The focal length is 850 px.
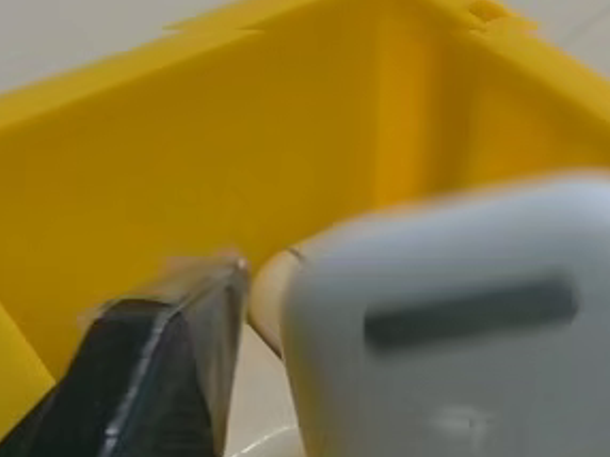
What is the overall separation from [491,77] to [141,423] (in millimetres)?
131

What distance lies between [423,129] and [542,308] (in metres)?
0.125

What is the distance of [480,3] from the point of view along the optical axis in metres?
0.184

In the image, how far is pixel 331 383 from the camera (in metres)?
0.090

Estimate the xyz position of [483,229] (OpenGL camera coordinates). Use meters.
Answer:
(0.019, 0.000, -0.089)

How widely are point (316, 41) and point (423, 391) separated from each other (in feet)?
0.412

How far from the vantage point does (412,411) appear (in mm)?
88

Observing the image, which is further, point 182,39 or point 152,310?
point 182,39

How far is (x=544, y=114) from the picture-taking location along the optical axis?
0.168 m

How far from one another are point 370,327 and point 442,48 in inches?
4.53

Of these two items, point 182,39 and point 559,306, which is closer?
point 559,306

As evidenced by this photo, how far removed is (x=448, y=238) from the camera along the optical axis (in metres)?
0.090

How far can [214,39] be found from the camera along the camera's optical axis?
0.185m

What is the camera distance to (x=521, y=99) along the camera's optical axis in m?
0.172

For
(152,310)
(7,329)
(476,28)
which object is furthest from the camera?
(476,28)

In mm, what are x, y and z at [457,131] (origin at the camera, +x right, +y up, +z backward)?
(36, 23, -194)

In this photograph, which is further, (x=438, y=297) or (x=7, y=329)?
(x=7, y=329)

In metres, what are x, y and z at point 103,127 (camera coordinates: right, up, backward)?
(-0.041, 0.021, -0.178)

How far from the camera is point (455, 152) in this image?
198 mm

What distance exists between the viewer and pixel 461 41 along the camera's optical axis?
182 mm

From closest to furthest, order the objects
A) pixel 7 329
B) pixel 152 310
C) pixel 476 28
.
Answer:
pixel 152 310 → pixel 7 329 → pixel 476 28
